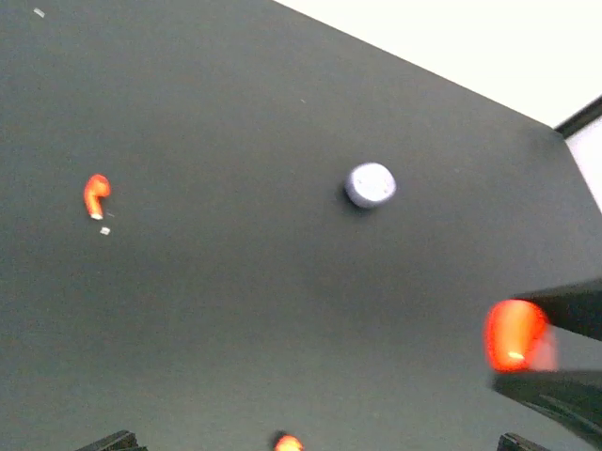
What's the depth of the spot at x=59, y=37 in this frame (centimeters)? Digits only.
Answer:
37.4
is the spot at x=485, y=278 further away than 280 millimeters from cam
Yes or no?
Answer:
Yes
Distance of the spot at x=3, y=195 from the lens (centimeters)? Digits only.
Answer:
28.9
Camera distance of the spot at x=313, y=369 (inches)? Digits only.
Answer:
13.1
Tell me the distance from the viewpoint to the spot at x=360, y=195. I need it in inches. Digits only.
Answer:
17.0
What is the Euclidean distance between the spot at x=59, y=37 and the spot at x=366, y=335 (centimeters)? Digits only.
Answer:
38.7
